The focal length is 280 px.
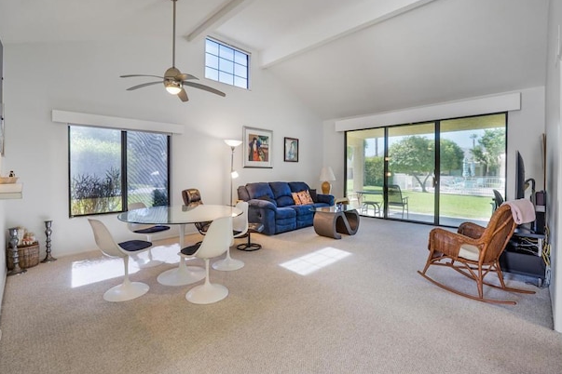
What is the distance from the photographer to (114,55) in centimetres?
431

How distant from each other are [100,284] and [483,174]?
6.59 metres

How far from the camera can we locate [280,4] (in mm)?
4401

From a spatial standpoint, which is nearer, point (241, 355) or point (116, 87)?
point (241, 355)

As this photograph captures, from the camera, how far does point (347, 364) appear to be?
176 centimetres

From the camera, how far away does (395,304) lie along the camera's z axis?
2.52m

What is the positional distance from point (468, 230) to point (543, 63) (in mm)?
3418

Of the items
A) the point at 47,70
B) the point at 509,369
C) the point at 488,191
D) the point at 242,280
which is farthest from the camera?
the point at 488,191

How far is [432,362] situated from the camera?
5.82 feet

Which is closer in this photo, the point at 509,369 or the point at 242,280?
the point at 509,369

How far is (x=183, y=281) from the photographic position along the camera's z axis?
3.02m

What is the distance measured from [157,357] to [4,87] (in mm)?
3899

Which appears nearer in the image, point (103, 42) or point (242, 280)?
point (242, 280)

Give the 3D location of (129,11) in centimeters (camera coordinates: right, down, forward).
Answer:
(-187, -216, 342)

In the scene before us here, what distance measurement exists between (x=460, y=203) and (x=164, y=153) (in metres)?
6.03

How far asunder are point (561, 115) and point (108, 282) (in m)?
4.37

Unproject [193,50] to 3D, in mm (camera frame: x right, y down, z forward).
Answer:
(-1653, -2576, 5241)

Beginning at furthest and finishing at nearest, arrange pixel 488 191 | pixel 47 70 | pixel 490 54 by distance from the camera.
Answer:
pixel 488 191, pixel 490 54, pixel 47 70

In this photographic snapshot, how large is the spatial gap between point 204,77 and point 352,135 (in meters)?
4.12

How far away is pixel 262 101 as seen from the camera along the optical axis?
21.5 feet

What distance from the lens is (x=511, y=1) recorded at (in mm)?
3801

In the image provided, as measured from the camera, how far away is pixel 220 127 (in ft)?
18.8

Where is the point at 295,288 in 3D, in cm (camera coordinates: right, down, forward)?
(15, 105, 286)
